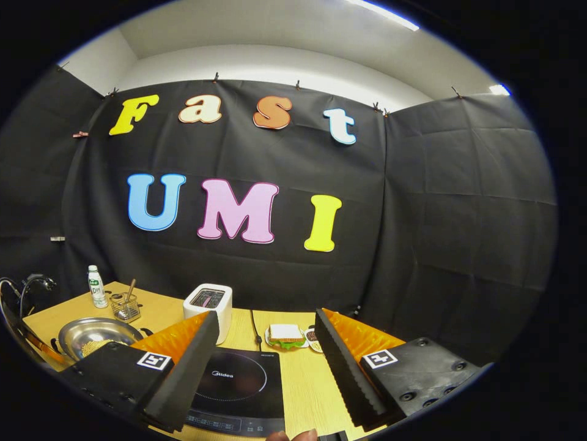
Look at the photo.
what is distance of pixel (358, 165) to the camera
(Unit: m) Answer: 1.104 metres
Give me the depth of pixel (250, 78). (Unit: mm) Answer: 1062 millimetres
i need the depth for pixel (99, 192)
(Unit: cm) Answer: 65.4 centimetres
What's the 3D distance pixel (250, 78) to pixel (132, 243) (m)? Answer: 1.455 metres
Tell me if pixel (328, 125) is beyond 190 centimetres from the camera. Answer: no
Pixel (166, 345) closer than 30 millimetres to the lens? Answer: no
